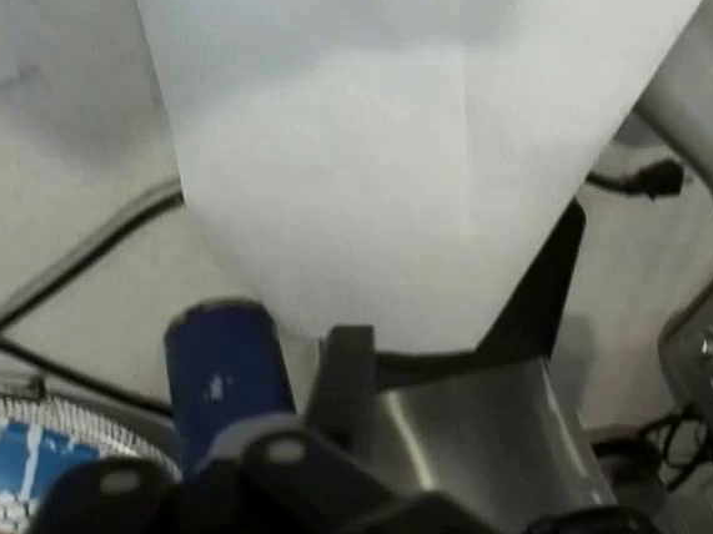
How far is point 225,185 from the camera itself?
49.3 cm

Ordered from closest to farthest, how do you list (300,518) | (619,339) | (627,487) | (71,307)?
(300,518)
(71,307)
(619,339)
(627,487)

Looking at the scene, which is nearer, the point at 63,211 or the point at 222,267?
the point at 63,211

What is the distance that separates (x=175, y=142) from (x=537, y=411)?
1.087ft

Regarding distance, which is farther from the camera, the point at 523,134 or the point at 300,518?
the point at 523,134

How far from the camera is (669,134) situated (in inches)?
18.08

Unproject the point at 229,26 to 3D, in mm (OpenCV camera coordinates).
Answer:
(-60, -115, 446)

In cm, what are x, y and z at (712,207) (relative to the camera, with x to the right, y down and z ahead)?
(27.1, -4.5, 67.5)

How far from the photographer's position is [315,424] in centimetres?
12.7

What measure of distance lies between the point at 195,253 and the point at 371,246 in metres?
0.124

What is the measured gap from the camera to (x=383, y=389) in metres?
0.674

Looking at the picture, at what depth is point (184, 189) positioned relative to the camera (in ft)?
1.644

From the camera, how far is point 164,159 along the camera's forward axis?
1.696 ft

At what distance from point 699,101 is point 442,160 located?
131mm

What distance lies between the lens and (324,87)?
453 mm

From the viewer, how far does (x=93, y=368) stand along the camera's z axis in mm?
626

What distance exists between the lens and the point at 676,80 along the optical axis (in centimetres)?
45.1

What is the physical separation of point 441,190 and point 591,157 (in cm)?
8.0

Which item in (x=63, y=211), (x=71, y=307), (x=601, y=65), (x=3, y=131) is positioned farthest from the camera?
(x=71, y=307)

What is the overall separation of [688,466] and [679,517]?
65 millimetres

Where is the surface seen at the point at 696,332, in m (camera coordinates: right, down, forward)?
(0.285, 0.055, 0.744)

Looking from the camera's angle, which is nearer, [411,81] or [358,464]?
[358,464]

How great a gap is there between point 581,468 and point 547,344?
101mm
